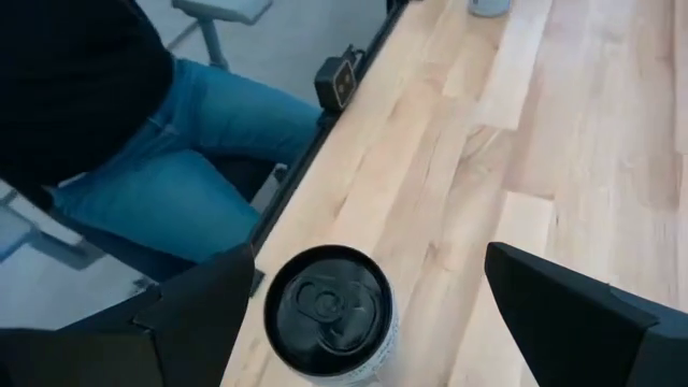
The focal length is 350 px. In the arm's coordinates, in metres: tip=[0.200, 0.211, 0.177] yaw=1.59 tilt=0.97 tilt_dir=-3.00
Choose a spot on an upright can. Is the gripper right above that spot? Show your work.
Upright can: at (327, 313)
Going straight down, the gripper lands at: (385, 298)
Offset right in the picture ≈ -0.023 m
Offset up in the picture ≈ -0.006 m
Picture right, in the arm's axes = (cos(yaw), sin(yaw)) = (cos(1.59), sin(1.59)) = (-0.019, 1.000)
Picture up, in the arm's axes = (-sin(yaw), cos(yaw)) = (-1.000, -0.019)
Move = offset right · picture right + offset up · picture up = -0.023 · (-0.019, 1.000) + (-0.006) · (-1.000, -0.019) = (0.006, -0.023) m
New position = tip + move = (0.200, 0.211) + (0.006, -0.023) = (0.206, 0.188) m
Length of the move = √(0.006² + (-0.023)²) = 0.024 m
Lined up (within 0.02 m)? 0.024 ≥ 0.02, so no
